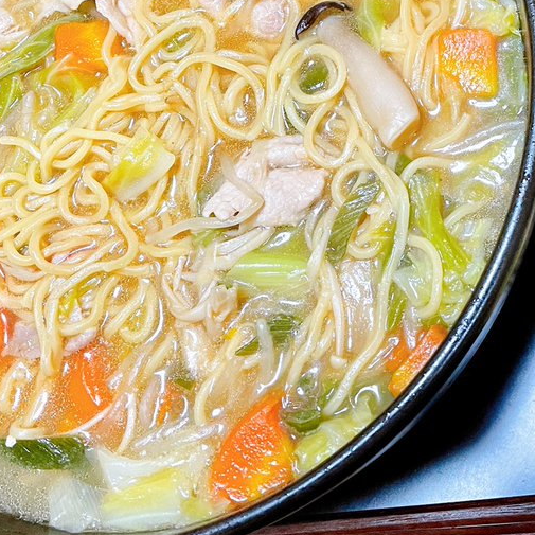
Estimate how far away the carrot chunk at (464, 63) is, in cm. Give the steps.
Edge pixels: (471, 28), (471, 98)
Physical size ≈ 2.4 cm
Apparent size = 98 − 28 = 70 px
Focal length ≈ 1300 px
Distance = focal length × physical size ÷ apparent size = 1300 × 2.4 ÷ 70 = 44.6 cm
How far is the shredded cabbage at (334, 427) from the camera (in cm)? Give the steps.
Edge pixels: (295, 464), (380, 396)
Physical size ≈ 3.4 cm
Apparent size = √((380 − 295)² + (464 − 396)²) = 109 px
Distance = focal length × physical size ÷ apparent size = 1300 × 3.4 ÷ 109 = 40.6 cm
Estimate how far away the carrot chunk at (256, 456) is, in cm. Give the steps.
Edge pixels: (259, 403), (259, 499)
Physical size ≈ 3.0 cm
Apparent size = 499 − 403 = 96 px
Distance = focal length × physical size ÷ apparent size = 1300 × 3.0 ÷ 96 = 40.6 cm
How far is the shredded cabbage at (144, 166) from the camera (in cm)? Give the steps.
Edge pixels: (161, 140), (117, 198)
Physical size ≈ 2.5 cm
Apparent size = √((161 − 117)² + (198 − 140)²) = 73 px
Distance = focal length × physical size ÷ apparent size = 1300 × 2.5 ÷ 73 = 44.5 cm
